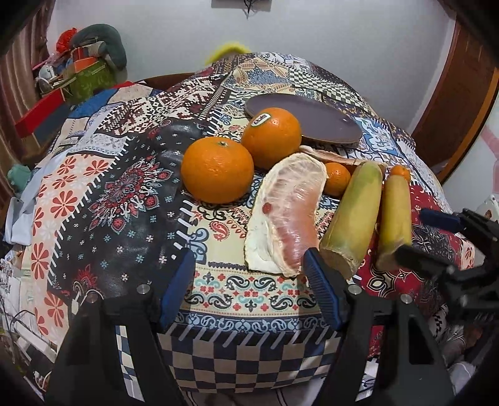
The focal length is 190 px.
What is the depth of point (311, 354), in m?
0.095
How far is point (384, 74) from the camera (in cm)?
116.1
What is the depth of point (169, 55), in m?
1.054
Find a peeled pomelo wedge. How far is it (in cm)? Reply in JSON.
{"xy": [281, 229], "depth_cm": 13.3}
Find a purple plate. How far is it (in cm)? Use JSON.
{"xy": [323, 123], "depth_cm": 29.0}
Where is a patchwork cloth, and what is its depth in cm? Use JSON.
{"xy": [115, 212], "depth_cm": 13.9}
